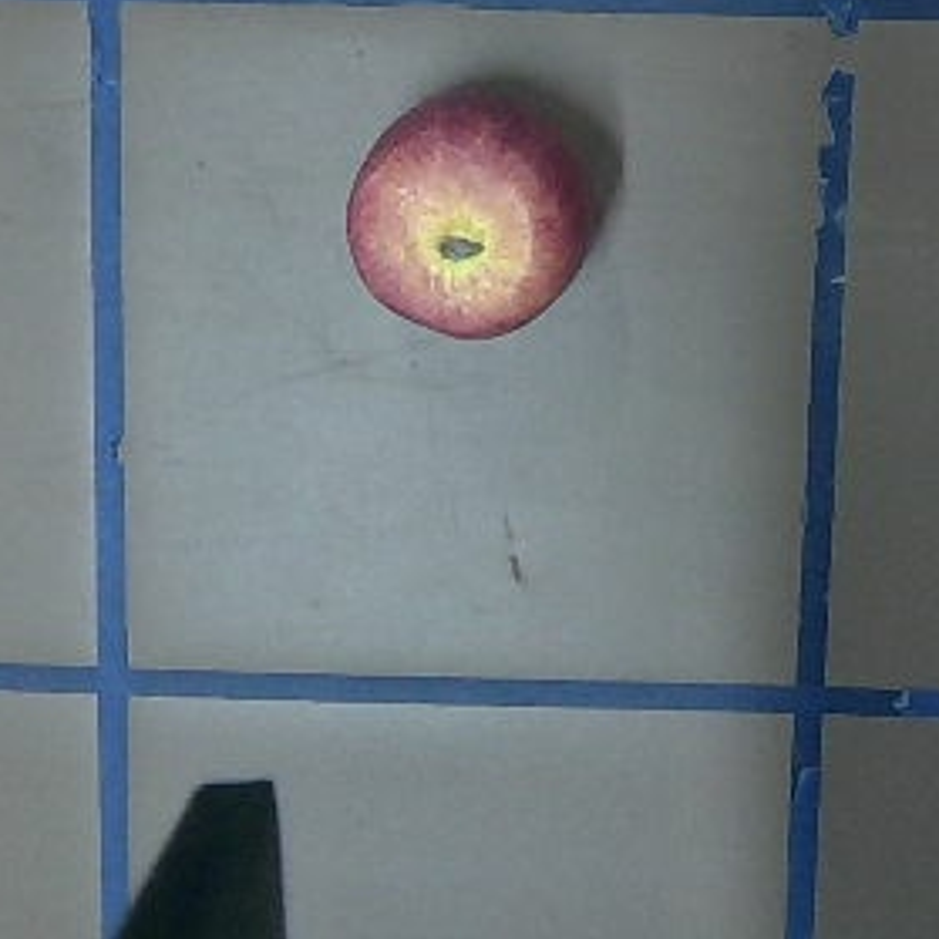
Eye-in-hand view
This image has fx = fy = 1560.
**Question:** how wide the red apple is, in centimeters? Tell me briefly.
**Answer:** The red apple: about 7.0 cm.

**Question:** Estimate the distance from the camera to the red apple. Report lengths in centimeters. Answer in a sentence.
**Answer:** I'd say 45.2 cm.

